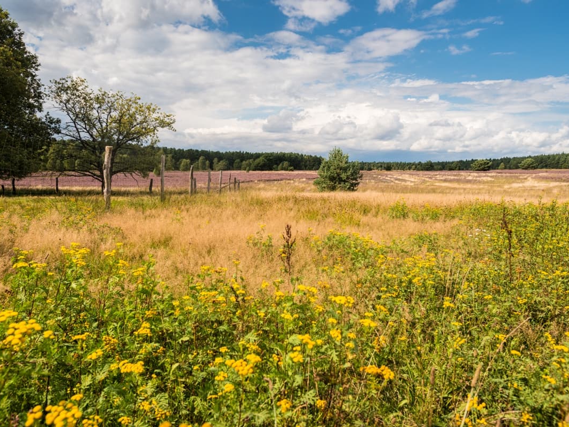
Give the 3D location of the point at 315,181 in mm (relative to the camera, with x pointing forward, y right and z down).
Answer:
(29354, 3207, -3327)

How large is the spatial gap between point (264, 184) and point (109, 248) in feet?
118

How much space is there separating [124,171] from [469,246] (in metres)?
26.0

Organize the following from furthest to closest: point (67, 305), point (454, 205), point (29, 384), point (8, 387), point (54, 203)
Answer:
point (454, 205)
point (54, 203)
point (67, 305)
point (29, 384)
point (8, 387)

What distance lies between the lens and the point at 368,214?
40.1ft

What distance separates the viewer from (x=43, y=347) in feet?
6.44

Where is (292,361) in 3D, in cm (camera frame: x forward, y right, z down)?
(208, 6, 108)

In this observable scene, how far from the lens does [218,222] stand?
9316mm

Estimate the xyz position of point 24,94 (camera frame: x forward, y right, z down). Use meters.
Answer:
(20.56, -19.16, -8.79)

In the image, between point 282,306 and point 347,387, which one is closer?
point 347,387

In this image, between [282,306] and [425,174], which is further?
[425,174]

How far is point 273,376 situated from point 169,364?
0.98 meters

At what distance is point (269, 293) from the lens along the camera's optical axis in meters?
4.40

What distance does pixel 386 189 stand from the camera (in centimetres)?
3476

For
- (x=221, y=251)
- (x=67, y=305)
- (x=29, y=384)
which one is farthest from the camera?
(x=221, y=251)

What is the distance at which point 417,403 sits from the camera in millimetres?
2403

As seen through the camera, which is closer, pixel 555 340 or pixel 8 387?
pixel 8 387

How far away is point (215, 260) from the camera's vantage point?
5816 millimetres

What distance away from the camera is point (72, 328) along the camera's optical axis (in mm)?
2839

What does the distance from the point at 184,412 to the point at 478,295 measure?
399 cm

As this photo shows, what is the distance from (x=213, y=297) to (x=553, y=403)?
2.89 meters

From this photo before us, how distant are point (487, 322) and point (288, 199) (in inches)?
422

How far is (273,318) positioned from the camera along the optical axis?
129 inches
